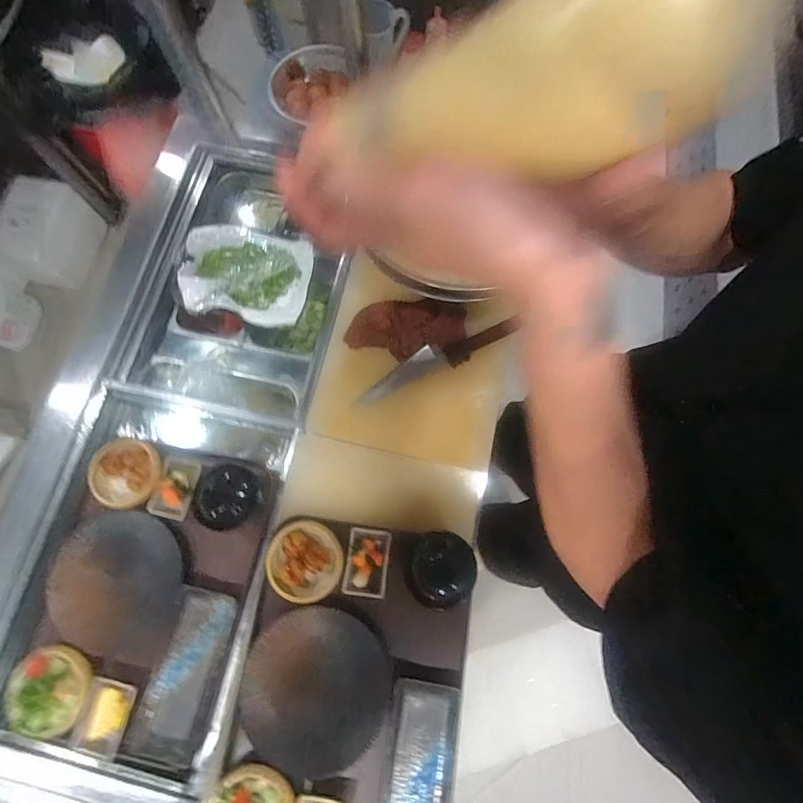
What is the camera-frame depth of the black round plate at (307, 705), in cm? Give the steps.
Edge pixels: (315, 605), (315, 780)
Actual span parallel to the image plane ≈ 23.9 cm
Span in the image = 780 - 605 = 175 px
Focal length ≈ 420 px
Depth = focal length * actual span / span in the image = 420 * 23.9 / 175 = 57.4 cm
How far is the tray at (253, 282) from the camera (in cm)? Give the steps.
Edge pixels: (179, 265), (308, 291)
Actual span parallel to the image plane ≈ 24.6 cm
Span in the image = sqrt((308 - 179)^2 + (291 - 265)^2) = 132 px
Depth = focal length * actual span / span in the image = 420 * 24.6 / 132 = 78.3 cm
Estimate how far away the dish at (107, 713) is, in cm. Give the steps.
Edge pixels: (118, 681), (89, 754)
Actual span parallel to the image plane ≈ 10.8 cm
Span in the image = sqrt((118 - 89)^2 + (754 - 681)^2) = 79 px
Depth = focal length * actual span / span in the image = 420 * 10.8 / 79 = 57.4 cm
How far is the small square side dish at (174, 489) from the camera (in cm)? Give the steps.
Edge pixels: (185, 456), (164, 518)
Actual span parallel to the image plane ≈ 10.4 cm
Span in the image = sqrt((185 - 164)^2 + (518 - 456)^2) = 65 px
Depth = focal length * actual span / span in the image = 420 * 10.4 / 65 = 67.2 cm
